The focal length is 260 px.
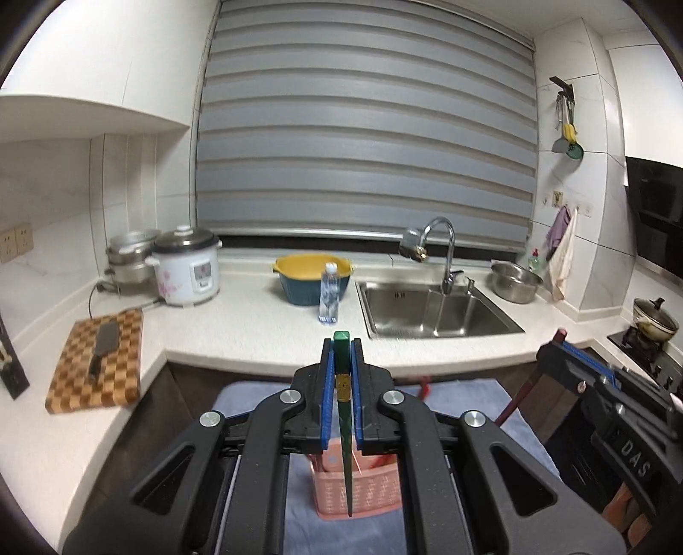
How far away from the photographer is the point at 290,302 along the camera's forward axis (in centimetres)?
89.2

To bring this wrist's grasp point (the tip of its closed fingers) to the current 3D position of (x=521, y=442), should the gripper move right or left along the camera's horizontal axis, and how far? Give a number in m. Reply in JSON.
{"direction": "right", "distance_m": 0.393}

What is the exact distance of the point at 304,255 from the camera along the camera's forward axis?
102.1cm

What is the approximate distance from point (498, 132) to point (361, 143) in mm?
709

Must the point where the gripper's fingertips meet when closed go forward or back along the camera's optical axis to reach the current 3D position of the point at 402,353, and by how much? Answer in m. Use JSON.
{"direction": "forward", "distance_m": 0.528}

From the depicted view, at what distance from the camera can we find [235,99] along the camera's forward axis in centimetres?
88.4

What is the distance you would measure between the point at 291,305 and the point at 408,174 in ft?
2.388

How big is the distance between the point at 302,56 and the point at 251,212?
756 millimetres

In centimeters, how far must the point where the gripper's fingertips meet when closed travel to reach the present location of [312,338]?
59.0

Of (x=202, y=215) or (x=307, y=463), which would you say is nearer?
(x=307, y=463)

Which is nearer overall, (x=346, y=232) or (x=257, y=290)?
(x=257, y=290)

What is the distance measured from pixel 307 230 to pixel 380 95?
684 mm

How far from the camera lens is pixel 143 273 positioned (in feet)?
2.485

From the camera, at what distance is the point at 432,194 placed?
1.091 metres

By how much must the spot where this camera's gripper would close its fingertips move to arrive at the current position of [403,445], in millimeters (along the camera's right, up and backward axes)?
(18, -13, 68)

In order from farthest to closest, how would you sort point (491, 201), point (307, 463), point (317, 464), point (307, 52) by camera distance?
point (491, 201) → point (307, 52) → point (307, 463) → point (317, 464)

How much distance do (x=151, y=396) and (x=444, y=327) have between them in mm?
1149

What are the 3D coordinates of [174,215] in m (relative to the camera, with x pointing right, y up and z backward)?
(-0.770, 0.284, -1.005)

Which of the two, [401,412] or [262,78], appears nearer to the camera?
[401,412]

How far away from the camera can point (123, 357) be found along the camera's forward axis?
45.7 centimetres

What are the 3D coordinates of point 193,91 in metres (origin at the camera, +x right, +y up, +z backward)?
(-0.646, 0.805, -0.787)

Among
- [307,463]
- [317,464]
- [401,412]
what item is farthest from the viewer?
[307,463]

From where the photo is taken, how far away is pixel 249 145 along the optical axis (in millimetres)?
967

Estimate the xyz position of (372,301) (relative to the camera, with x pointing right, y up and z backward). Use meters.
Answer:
(0.127, -0.099, -1.093)

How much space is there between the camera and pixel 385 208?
110.5cm

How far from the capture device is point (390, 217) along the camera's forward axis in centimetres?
111.9

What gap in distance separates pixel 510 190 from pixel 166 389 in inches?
64.56
